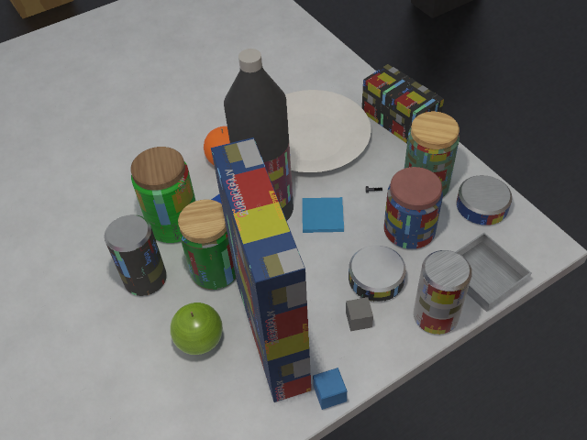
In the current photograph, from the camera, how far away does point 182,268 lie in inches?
41.14

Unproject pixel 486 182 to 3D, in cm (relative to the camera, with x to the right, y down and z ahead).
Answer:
(31.5, -6.1, 108.3)

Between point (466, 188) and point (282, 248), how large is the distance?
0.487 meters

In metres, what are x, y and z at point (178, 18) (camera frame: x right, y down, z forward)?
(-0.252, -0.441, 1.465)

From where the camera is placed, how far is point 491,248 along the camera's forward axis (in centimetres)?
103.8

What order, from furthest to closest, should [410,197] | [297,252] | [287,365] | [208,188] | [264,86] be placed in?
[208,188] > [410,197] > [264,86] > [287,365] > [297,252]

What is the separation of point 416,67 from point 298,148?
1.504 meters

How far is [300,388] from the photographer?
890 millimetres

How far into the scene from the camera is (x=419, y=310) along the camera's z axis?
93.1 cm

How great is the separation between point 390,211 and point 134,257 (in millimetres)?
381

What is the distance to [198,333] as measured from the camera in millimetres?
903

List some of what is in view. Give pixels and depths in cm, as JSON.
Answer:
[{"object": "can", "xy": [441, 291], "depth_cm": 86.4}, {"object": "box", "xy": [265, 267], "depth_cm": 68.2}, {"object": "cube", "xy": [329, 388], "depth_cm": 87.0}]

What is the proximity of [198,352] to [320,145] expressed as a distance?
0.458m

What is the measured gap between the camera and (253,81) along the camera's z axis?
34.80 inches

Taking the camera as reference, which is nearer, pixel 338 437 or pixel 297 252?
pixel 297 252

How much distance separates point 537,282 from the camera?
100.0 cm

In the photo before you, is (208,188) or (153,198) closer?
(153,198)

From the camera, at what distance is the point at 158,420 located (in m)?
0.891
